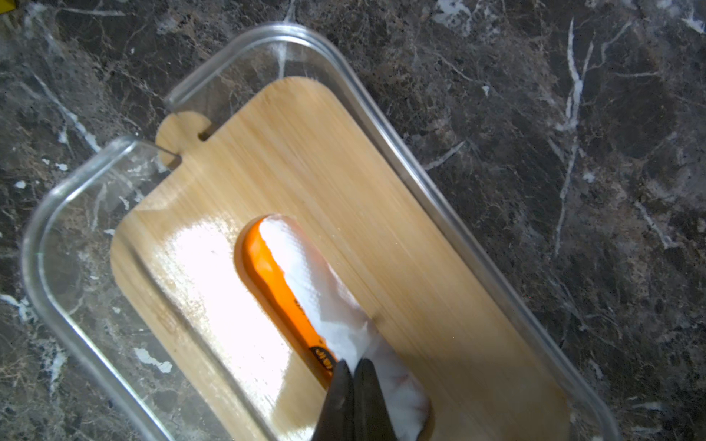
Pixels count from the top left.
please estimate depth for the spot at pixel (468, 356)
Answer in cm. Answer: 9.3 cm
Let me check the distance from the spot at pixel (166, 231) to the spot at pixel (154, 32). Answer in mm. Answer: 176 mm
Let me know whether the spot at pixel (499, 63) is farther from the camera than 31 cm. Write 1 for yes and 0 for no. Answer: 0
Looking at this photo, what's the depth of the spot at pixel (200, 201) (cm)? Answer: 9.5 cm
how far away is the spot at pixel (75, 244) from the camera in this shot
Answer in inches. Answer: 7.0 in
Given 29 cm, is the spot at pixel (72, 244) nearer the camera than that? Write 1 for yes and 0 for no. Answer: 1
